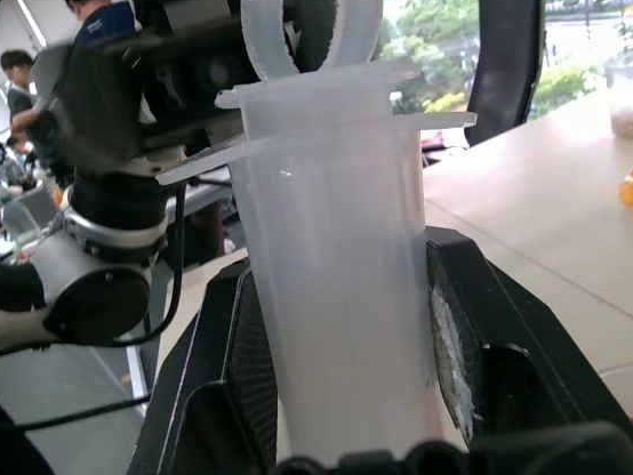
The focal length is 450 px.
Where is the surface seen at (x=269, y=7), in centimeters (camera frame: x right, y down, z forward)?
(-0.8, -3.8, 7.4)

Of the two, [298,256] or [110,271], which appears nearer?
[298,256]

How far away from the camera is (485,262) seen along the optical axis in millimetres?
74

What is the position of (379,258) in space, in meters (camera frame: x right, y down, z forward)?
(0.011, 0.004, 0.077)

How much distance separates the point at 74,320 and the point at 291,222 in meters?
0.257

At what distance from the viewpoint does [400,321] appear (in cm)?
8.0

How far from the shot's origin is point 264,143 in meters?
0.072

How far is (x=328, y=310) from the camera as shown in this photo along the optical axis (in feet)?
0.259

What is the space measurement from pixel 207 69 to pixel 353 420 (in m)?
0.122

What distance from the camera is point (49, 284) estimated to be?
27.3 centimetres

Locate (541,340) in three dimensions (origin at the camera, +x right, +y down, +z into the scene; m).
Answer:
(0.031, 0.014, 0.062)

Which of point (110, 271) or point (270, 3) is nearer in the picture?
point (270, 3)

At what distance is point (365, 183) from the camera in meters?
0.073

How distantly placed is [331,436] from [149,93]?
5.09 inches

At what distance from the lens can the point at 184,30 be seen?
148 mm

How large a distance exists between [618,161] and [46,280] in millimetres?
614

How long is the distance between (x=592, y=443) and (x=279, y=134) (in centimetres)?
6.0

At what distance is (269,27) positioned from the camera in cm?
7.5

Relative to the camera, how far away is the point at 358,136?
71 mm

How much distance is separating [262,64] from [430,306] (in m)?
0.052

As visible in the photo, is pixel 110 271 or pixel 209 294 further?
pixel 110 271

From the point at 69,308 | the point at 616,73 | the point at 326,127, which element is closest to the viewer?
the point at 326,127

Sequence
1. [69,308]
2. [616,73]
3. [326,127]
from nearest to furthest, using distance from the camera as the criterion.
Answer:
1. [326,127]
2. [69,308]
3. [616,73]
